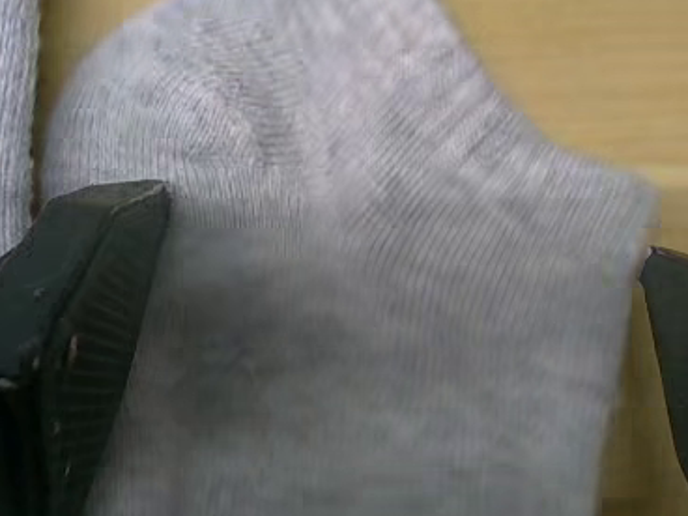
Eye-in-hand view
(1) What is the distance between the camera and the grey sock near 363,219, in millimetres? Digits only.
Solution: 101
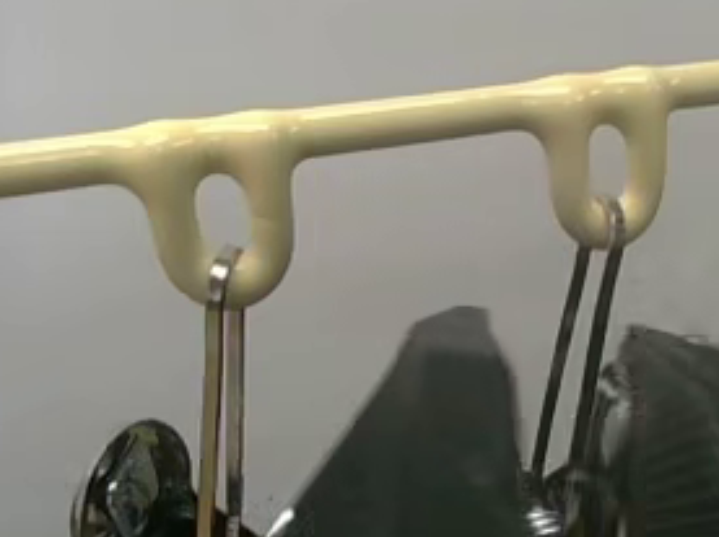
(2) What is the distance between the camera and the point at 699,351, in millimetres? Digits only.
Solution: 89
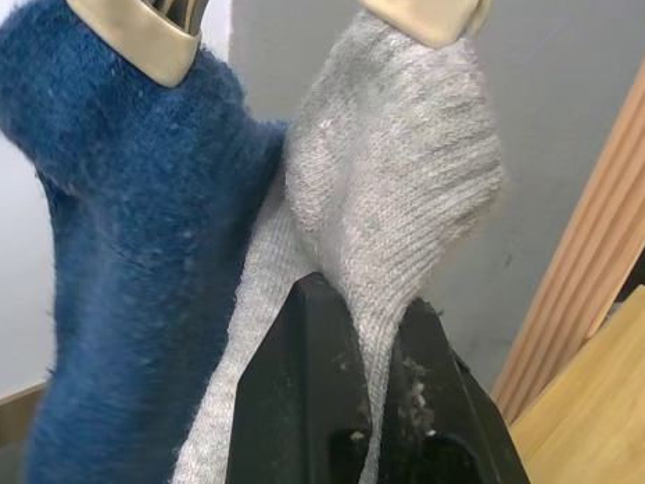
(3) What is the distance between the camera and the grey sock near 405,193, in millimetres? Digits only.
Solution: 73
